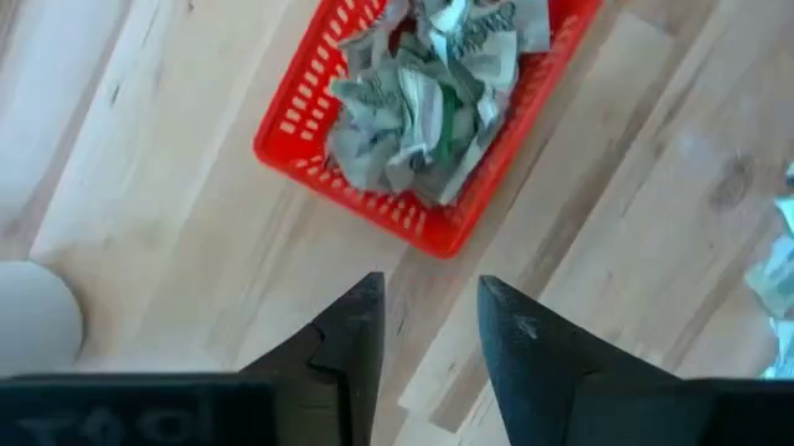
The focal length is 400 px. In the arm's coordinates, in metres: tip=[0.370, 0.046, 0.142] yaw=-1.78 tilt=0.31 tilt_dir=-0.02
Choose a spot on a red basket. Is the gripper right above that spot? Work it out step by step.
Red basket: pixel (434, 228)
Where the gripper would land: (432, 258)
Gap right in the image ≈ 0.001 m
Gap up in the image ≈ 0.015 m
Image right, in the arm's axes = (cos(yaw), sin(yaw)) = (cos(-1.78), sin(-1.78)) = (-0.208, -0.978)
Image up, in the arm's axes = (-sin(yaw), cos(yaw)) = (0.978, -0.208)
Move = gap right · image right + gap up · image up = 0.001 · (-0.208, -0.978) + 0.015 · (0.978, -0.208) = (0.014, -0.004) m
Goal = tip + move = (0.370, 0.046) + (0.014, -0.004) = (0.384, 0.042) m
Length of the move = √(0.014² + (-0.004)²) = 0.015 m
Lined up (within 0.02 m)? 0.015 < 0.02, so yes
